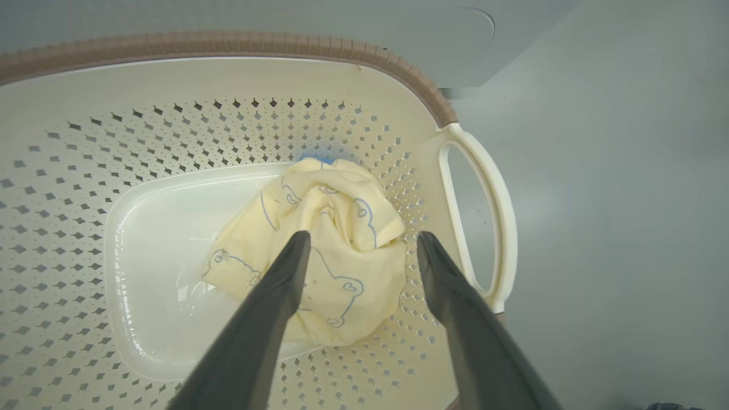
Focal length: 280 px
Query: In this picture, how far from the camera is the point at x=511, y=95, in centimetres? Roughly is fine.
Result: About 39 cm.
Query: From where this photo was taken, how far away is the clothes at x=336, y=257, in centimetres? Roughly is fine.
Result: About 20 cm.
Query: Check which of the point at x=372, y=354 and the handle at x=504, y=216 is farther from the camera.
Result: The point at x=372, y=354.
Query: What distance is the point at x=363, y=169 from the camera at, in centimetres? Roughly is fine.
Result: About 25 cm.
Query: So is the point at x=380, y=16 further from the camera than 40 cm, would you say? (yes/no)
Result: No.
